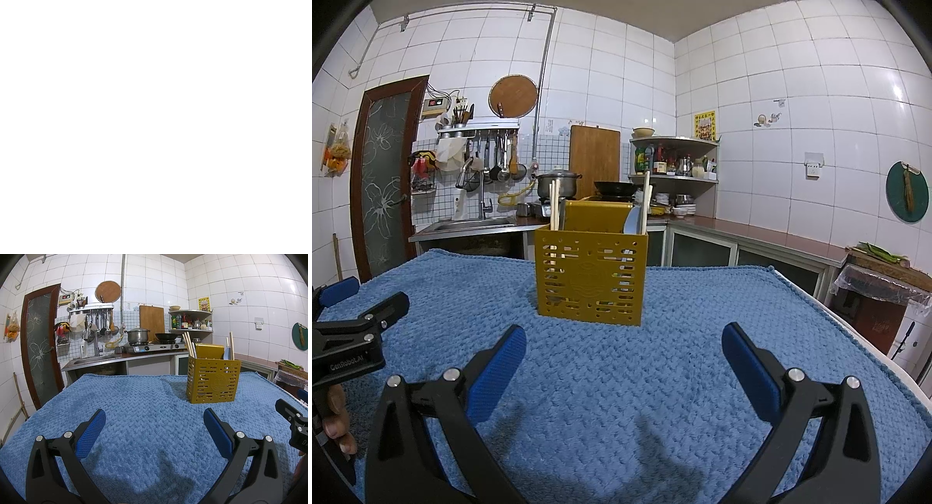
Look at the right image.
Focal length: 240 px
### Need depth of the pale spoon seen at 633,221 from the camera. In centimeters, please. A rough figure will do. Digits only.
35

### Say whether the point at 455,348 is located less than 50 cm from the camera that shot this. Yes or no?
yes

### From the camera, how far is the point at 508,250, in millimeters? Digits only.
1181

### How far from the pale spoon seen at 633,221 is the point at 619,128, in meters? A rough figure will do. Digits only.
1.79

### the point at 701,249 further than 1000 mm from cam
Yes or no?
yes

